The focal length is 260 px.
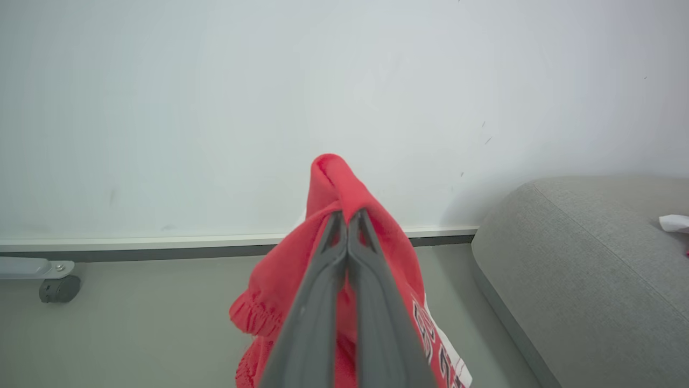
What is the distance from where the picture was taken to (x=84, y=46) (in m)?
0.36

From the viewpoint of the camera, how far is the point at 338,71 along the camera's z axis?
46.0 centimetres

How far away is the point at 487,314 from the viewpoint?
2.108 feet

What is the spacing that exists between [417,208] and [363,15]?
1.494ft

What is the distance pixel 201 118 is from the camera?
1.526 feet

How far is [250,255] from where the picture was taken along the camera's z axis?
691 millimetres

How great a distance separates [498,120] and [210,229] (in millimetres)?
716

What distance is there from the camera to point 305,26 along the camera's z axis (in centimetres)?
41.0

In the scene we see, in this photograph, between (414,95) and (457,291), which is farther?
(457,291)

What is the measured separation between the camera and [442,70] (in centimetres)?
49.1

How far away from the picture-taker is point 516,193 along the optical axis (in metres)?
0.55

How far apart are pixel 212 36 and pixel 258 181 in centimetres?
27.3

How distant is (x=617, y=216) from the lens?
0.43 metres

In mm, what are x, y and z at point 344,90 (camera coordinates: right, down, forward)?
(-6, -215, 483)

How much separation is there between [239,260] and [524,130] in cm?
77.3

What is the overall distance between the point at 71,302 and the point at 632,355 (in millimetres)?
1015

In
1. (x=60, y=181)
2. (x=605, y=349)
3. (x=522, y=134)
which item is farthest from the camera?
(x=522, y=134)

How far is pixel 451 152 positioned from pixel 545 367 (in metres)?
0.47

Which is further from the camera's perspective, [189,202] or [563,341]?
[189,202]

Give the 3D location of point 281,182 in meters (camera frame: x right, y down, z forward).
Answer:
(-0.147, -0.052, 0.578)

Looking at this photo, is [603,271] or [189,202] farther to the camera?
[189,202]

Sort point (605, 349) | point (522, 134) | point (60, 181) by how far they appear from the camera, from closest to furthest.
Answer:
1. point (605, 349)
2. point (60, 181)
3. point (522, 134)

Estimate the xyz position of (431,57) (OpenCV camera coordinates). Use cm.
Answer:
(15.4, -27.4, 47.3)
